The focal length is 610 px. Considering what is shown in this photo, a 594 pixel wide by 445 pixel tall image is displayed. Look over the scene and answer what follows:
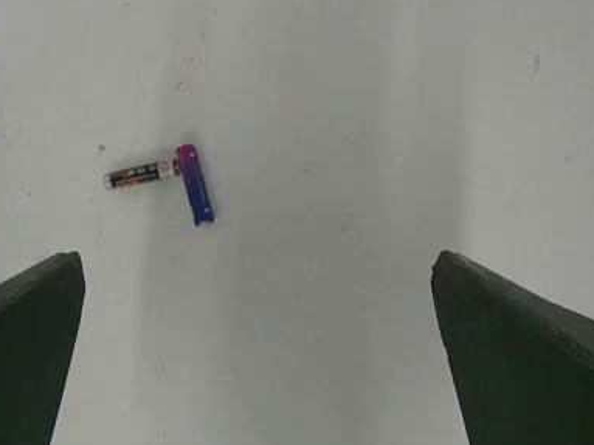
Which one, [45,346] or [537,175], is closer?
[45,346]

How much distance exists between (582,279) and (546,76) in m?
0.09

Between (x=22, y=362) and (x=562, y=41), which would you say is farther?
(x=562, y=41)

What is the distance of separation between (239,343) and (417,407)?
88 mm

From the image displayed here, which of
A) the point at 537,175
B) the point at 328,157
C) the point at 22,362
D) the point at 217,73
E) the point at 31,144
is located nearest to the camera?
the point at 22,362

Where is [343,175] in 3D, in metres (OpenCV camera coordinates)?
(0.022, -0.023, 0.294)

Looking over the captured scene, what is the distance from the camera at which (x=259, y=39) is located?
0.32 metres

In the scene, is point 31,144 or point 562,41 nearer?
point 562,41

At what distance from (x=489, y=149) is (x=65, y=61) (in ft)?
0.79

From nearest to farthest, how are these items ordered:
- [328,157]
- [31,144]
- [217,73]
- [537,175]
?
[537,175]
[328,157]
[217,73]
[31,144]

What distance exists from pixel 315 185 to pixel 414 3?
10.1 cm

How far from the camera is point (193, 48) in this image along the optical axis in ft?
1.06

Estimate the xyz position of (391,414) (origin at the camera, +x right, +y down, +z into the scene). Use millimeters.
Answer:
(42, 85, 276)

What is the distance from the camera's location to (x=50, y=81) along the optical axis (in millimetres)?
347

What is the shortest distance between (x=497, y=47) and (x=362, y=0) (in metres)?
0.07

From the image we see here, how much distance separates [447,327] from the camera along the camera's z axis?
0.15 metres

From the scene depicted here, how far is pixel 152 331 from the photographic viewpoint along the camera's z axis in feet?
1.02

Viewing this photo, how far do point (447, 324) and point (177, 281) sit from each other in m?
0.19

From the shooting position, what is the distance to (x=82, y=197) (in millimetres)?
331

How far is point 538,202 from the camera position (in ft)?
0.89

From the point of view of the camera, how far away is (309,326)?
290 mm

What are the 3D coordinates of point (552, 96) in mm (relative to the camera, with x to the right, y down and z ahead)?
(114, -56, 274)

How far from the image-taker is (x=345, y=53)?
30.2 cm
